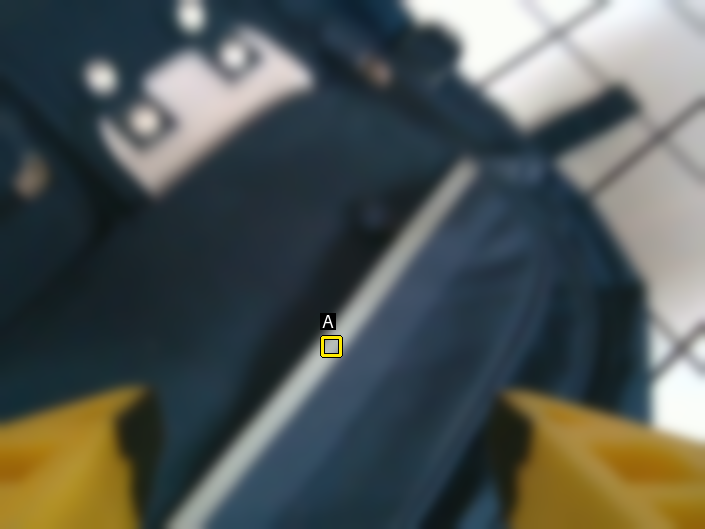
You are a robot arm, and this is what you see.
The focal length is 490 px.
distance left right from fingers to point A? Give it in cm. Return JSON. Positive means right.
{"right_cm": 0.4}
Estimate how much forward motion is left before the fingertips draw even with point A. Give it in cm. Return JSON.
{"value_cm": 7.2}
